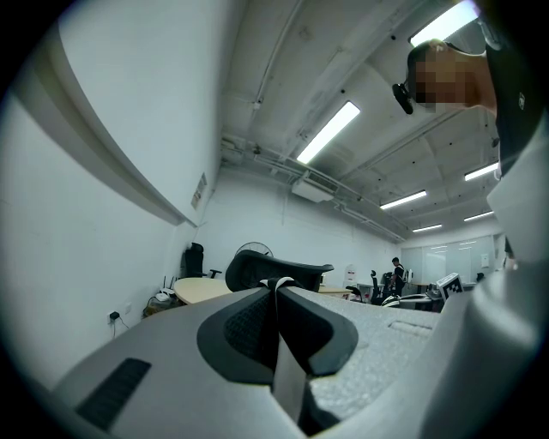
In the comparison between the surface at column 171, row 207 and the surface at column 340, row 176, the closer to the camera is the surface at column 171, row 207.
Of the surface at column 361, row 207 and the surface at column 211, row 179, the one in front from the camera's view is the surface at column 211, row 179.
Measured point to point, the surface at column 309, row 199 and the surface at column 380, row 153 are 7.1 ft apart.
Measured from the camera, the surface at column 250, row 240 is 9.4 ft away.
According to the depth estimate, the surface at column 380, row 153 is 7.2 ft from the camera.
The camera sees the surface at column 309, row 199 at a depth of 12.1 ft.
